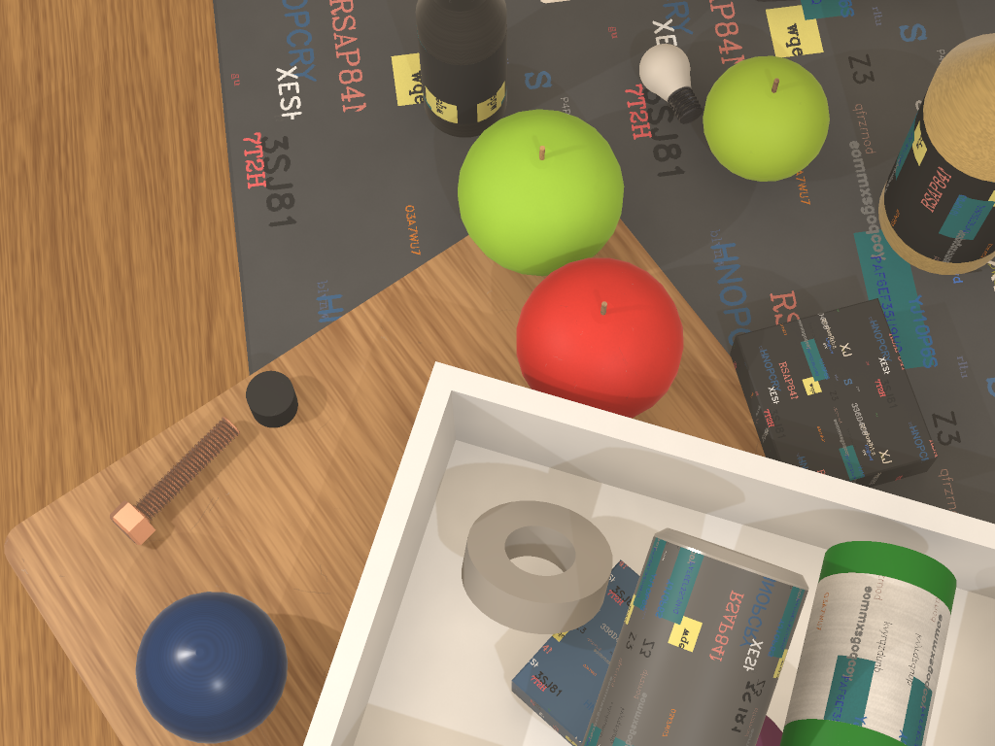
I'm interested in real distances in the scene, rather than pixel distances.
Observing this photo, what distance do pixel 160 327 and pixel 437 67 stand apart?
73.7 centimetres

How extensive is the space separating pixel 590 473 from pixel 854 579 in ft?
0.494

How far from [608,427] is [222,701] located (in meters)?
0.205

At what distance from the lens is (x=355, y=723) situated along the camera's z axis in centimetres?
79.8

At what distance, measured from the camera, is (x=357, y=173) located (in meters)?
0.917

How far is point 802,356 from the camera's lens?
2.799ft

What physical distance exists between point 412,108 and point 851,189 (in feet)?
0.752

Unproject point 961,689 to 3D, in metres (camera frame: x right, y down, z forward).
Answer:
(0.213, 0.145, 0.822)

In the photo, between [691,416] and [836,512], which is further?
[691,416]

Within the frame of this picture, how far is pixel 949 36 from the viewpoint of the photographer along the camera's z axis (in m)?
0.942

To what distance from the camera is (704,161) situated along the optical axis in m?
0.918

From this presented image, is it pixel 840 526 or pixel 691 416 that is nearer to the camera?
pixel 840 526

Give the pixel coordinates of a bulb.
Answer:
(670, 80)

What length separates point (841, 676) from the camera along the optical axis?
72.6cm

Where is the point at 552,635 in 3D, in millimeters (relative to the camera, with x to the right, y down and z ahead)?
(25, 118, 804)

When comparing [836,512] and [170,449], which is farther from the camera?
[170,449]

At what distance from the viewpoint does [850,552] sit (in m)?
0.756

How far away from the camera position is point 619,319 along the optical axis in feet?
2.659
